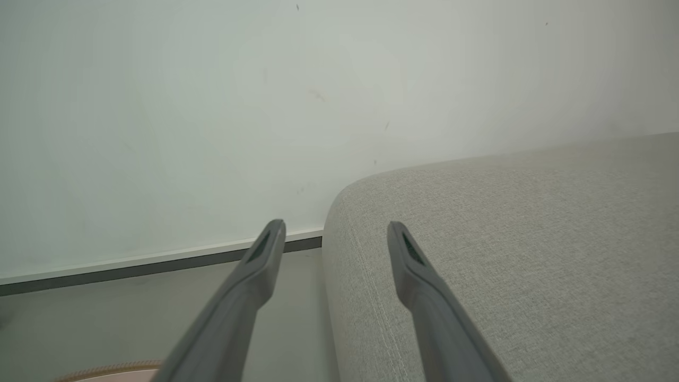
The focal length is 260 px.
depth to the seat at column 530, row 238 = 0.24 m.
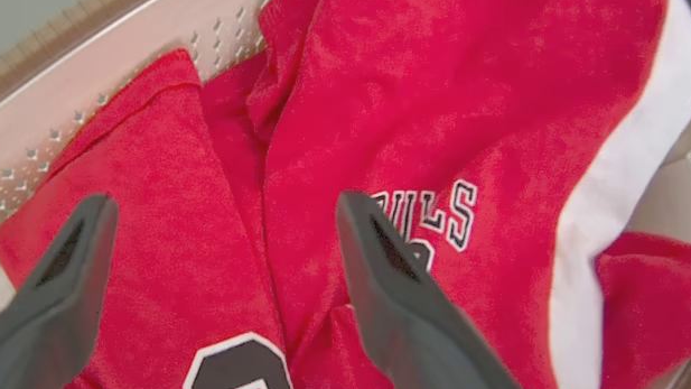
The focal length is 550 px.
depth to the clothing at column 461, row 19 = 0.23 m.
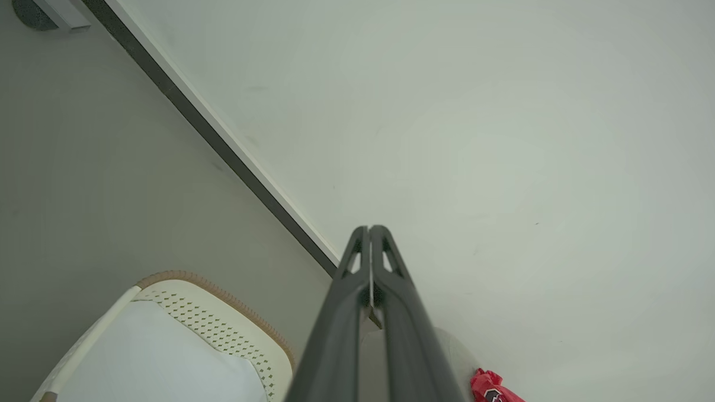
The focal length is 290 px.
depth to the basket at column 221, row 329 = 0.45 m.
